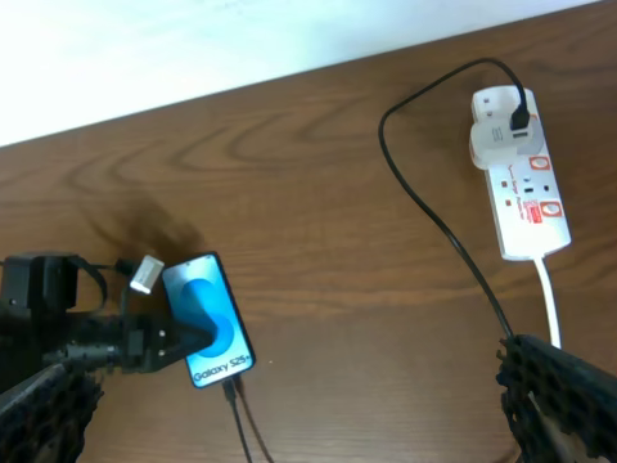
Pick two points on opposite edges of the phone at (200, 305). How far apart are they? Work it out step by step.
Real span ≈ 15.7 cm
Opposite edges: (185, 262), (226, 377)
Apparent span = √((226 - 185)² + (377 - 262)²) = 122 px
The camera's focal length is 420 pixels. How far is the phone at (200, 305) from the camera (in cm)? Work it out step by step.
Distance from the camera = focal length · real span / apparent span = 420 · 15.7 / 122 = 54.0 cm
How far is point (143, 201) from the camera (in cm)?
62.8
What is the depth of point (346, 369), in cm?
47.2
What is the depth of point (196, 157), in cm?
62.4
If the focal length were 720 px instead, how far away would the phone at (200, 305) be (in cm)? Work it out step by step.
Distance from the camera = focal length · real span / apparent span = 720 · 15.7 / 122 = 92.7 cm
